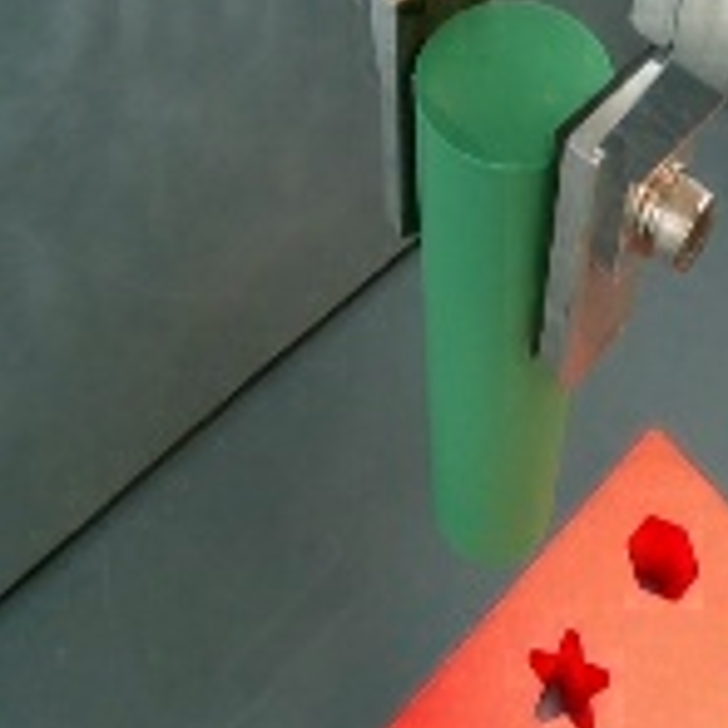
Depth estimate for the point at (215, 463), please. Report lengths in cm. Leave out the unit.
45.5

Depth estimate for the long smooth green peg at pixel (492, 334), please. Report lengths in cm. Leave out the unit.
13.9

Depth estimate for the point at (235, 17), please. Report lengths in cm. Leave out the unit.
45.6

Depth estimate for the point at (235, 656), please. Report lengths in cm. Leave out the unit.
40.2

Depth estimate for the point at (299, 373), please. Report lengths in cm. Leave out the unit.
48.0

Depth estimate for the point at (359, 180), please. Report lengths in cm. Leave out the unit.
49.7

